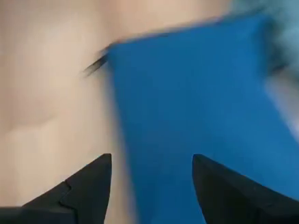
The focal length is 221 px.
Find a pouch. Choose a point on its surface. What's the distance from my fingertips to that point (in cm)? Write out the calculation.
Where the fingertips would meet: at (156, 162), depth ≈ 10.9 cm
Pouch: at (205, 117), depth ≈ 17.1 cm
Forward = object depth - fingertip depth = 17.1 - 10.9 = 6.2 cm
Right of the fingertips ≈ 4.4 cm
Down from the fingertips ≈ -2.4 cm
Straight-line distance = sqrt(forward^2 + right^2 + down^2) = sqrt(6.2^2 + 4.4^2 + (-2.4)^2) = 8.0 cm
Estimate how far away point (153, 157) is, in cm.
16.8
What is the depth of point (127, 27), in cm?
25.9
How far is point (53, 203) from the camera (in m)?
0.059
